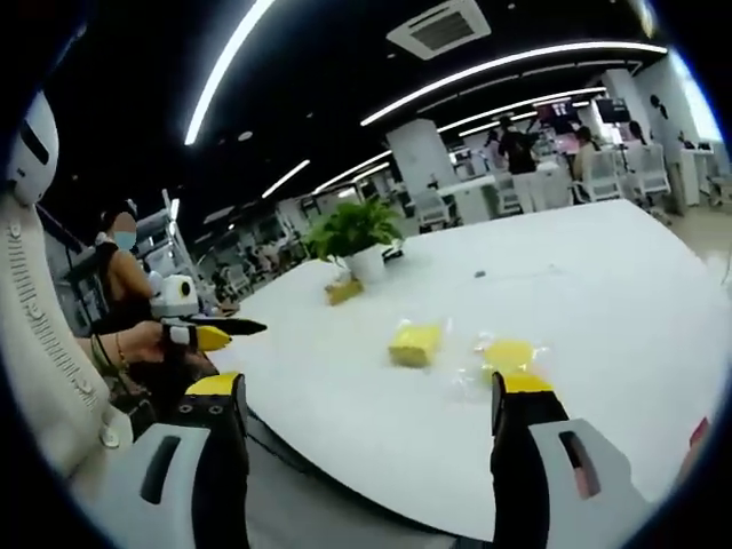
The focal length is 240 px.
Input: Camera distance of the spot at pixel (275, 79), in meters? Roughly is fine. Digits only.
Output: 2.1
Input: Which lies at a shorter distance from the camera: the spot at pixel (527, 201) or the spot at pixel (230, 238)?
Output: spot at pixel (527, 201)
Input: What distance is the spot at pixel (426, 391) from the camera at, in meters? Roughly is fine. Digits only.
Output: 0.3
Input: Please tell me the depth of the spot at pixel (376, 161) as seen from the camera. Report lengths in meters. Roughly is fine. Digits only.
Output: 5.3
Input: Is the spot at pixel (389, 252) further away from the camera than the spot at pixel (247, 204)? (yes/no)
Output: no
